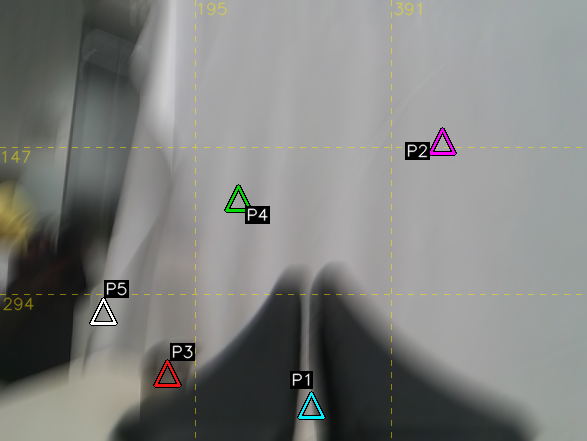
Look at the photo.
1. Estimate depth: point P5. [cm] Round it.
107
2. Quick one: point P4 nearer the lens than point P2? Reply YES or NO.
NO
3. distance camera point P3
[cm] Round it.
78
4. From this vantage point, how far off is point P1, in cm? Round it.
86
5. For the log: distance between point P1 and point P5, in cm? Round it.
54
